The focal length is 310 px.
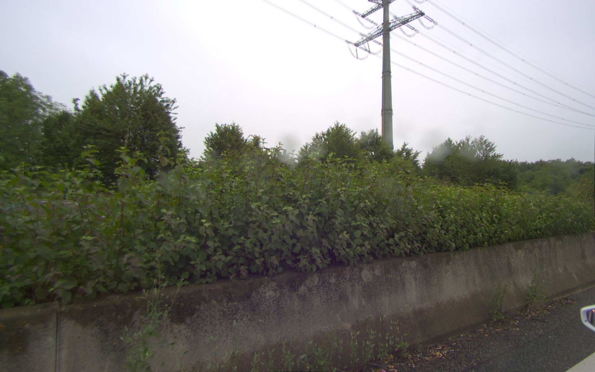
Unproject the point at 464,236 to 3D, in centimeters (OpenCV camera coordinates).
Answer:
(195, 55, 361)

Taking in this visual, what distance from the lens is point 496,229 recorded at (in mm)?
4030

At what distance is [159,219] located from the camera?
7.86 ft

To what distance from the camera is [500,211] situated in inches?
165

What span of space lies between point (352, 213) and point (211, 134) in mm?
30826

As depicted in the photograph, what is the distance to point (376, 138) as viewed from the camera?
1717 inches

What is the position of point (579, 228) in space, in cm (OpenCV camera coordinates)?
(477, 66, 521)

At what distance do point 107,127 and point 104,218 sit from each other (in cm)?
2760

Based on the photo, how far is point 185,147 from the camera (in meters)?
27.8

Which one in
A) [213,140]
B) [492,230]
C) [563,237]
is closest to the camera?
[492,230]

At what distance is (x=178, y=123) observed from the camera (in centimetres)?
2932

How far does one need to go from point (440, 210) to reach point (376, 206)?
83 centimetres

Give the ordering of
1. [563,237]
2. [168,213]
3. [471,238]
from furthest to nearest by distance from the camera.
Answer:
1. [563,237]
2. [471,238]
3. [168,213]

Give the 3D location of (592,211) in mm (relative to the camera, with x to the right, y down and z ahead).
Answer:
(6128, 460, 6376)

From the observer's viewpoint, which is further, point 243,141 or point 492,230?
point 243,141

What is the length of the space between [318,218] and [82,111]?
2983 cm

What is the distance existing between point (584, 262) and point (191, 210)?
6.65 meters

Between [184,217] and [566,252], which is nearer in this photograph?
[184,217]

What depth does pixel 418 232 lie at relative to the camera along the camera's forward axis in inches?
140

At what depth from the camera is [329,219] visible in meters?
2.73

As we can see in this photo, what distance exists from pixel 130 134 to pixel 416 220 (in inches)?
1028

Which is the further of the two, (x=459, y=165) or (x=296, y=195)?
(x=459, y=165)

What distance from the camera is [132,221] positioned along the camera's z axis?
2.41 m
